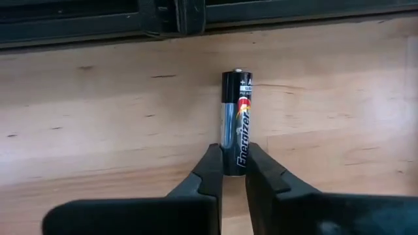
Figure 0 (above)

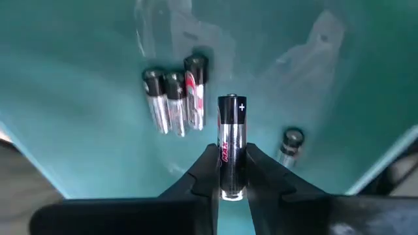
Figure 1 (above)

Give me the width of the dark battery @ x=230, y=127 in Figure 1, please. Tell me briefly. 12 mm or so.
